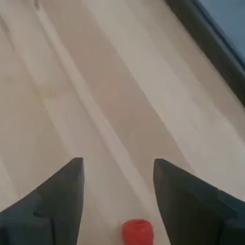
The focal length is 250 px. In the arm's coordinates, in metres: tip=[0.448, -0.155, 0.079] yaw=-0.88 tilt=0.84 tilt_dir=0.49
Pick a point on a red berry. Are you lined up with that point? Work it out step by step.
Red berry: pixel (137, 239)
Spot straight below the gripper: (85, 208)
Offset right in the image ≈ 0.033 m
Offset up in the image ≈ -0.021 m
Image right, in the arm's axes = (cos(yaw), sin(yaw)) = (cos(-0.88), sin(-0.88)) = (0.637, -0.771)
Image up, in the arm's axes = (-sin(yaw), cos(yaw)) = (0.771, 0.637)
Move = offset right · image right + offset up · image up = 0.033 · (0.637, -0.771) + (-0.021) · (0.771, 0.637) = (0.005, -0.039) m
New position = tip + move = (0.448, -0.155) + (0.005, -0.039) = (0.453, -0.194) m
Distance to move = √(0.005² + (-0.039)²) = 0.039 m
Lined up (within 0.02 m)? 0.039 ≥ 0.02, so no
